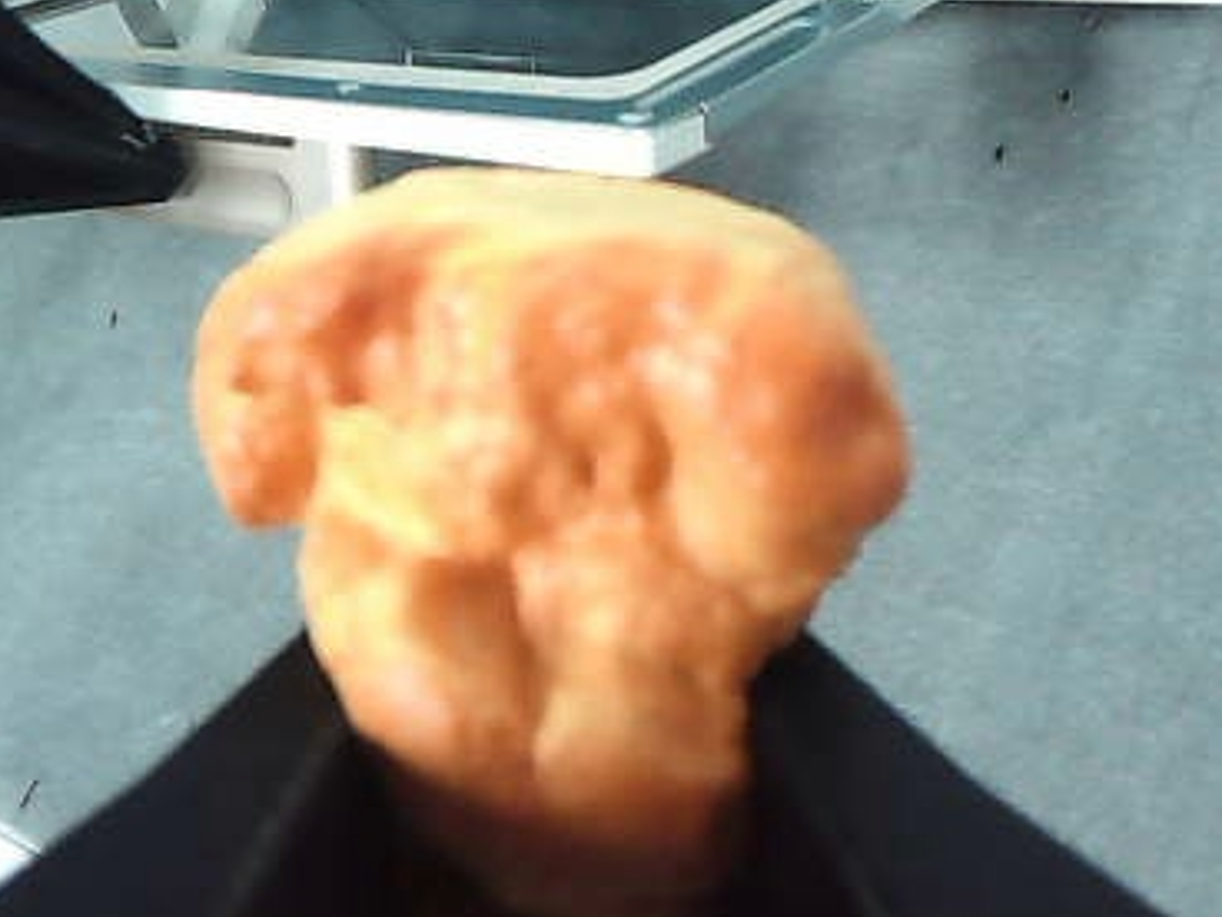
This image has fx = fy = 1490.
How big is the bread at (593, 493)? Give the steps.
Real size ≈ 4.4 cm
Edges: (409, 177), (745, 754)
Size in pixels = √((745 − 409)² + (754 − 177)²) = 668 px
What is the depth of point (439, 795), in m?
0.090
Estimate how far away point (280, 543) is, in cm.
44.5
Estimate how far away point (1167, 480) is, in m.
0.334
